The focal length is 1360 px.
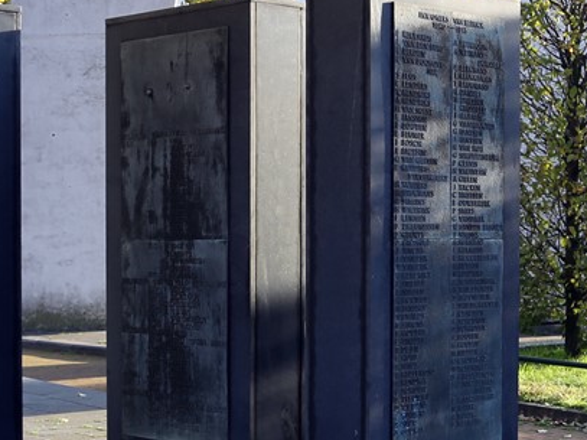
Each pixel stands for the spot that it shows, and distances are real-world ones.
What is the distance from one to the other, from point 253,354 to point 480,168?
68.3 inches

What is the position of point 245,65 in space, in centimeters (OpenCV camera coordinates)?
(-29, -93, 832)

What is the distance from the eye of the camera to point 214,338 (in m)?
8.42

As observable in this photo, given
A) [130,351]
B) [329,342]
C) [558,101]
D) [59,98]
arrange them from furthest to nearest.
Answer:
[59,98] → [558,101] → [130,351] → [329,342]

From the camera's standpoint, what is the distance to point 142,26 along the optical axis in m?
8.90

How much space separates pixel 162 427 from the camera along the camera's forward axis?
8.71m

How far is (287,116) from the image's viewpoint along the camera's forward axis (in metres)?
8.55

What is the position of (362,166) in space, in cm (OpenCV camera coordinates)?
(37, -28, 741)

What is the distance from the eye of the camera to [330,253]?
24.7ft

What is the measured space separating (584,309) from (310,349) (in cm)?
869

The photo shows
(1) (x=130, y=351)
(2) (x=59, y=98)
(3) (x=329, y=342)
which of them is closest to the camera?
(3) (x=329, y=342)

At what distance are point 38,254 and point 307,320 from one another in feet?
46.3

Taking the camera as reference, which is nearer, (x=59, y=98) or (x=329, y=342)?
(x=329, y=342)

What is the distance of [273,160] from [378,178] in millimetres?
1216

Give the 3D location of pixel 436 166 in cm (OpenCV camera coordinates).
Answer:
(79, -30, 782)

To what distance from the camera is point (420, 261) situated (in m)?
7.68

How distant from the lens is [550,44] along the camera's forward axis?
16086 mm

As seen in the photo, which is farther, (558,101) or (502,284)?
(558,101)

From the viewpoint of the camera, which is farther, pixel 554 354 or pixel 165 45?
pixel 554 354

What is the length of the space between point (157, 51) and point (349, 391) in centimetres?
270

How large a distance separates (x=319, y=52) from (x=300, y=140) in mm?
1125

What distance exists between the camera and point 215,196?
848 centimetres

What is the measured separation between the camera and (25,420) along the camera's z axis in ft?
35.4
